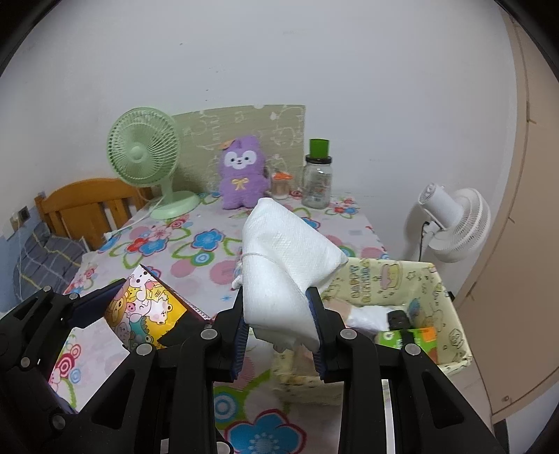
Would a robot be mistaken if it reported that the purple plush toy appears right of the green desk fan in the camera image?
no

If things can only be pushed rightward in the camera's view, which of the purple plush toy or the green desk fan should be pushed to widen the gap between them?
the purple plush toy

